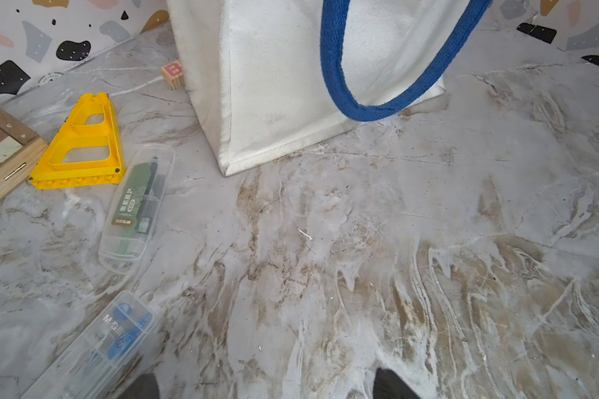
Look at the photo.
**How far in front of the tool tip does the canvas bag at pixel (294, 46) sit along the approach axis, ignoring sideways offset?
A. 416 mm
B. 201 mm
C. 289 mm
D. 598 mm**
B

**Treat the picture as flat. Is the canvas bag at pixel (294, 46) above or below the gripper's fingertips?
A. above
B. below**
A

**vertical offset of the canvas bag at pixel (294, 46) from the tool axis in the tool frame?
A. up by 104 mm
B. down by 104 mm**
A

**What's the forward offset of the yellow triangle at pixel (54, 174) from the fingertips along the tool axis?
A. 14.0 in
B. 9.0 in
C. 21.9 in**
B

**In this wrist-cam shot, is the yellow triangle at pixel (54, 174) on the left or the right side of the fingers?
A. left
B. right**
A

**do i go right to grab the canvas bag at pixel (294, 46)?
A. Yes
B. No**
A

